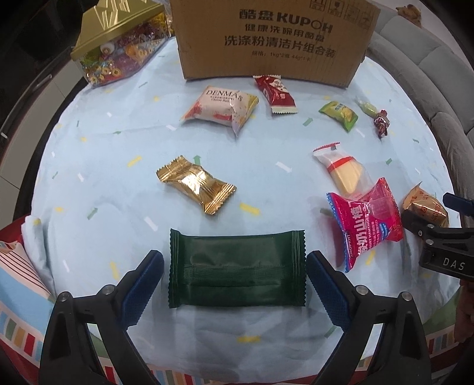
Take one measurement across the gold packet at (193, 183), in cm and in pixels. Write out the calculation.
Physical span ≈ 2.4 cm
Endpoints: (185, 195), (204, 169)
Span in pixels = √((204 - 185)² + (195 - 169)²) = 32 px
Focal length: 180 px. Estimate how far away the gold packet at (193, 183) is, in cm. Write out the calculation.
Depth = focal length · physical span / span in pixels = 180 · 2.4 / 32 = 13.5 cm
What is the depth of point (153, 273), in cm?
9.5
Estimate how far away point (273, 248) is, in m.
0.12
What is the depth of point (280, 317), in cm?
10.4
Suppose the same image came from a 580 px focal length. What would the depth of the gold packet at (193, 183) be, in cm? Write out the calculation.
Depth = focal length · physical span / span in pixels = 580 · 2.4 / 32 = 43.5 cm
